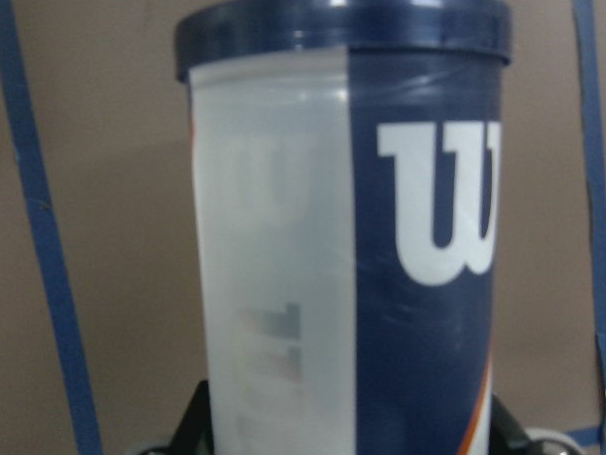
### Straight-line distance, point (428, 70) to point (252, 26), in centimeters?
approx. 3.3 cm

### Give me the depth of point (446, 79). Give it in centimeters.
approx. 8.7 cm

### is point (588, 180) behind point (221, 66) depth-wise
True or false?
true

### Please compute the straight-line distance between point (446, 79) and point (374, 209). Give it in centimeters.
approx. 2.8 cm

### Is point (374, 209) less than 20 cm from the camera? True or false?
true

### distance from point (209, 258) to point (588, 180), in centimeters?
approx. 19.2 cm

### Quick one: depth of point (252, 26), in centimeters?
approx. 8.4 cm

